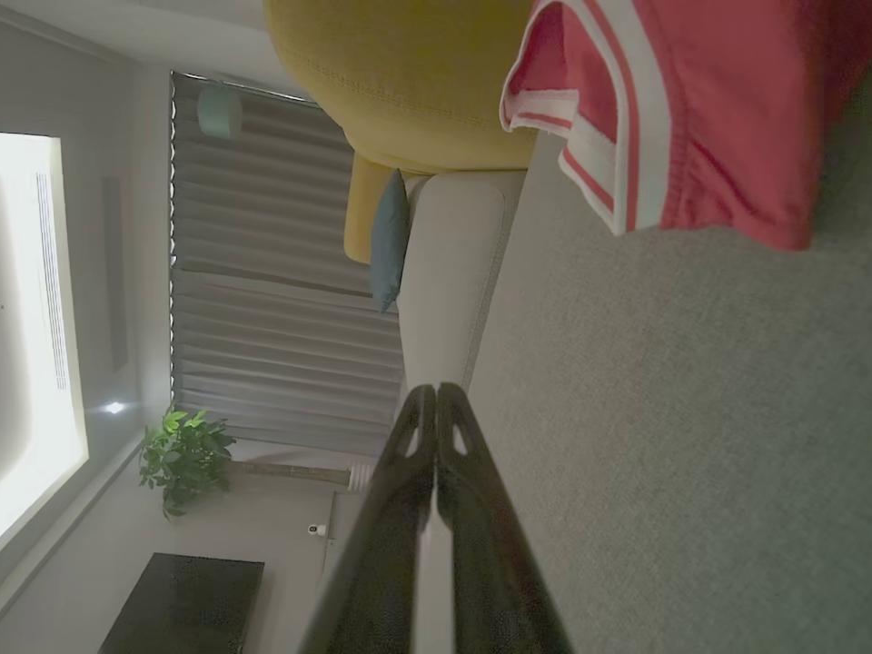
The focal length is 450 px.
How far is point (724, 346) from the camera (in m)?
0.16
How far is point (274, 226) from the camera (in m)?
3.66
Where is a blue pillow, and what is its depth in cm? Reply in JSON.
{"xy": [389, 230], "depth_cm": 176.2}
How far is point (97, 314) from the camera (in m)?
3.32
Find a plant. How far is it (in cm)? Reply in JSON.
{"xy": [183, 452], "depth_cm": 340.5}
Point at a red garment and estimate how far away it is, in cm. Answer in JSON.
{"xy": [691, 92], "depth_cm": 13.3}
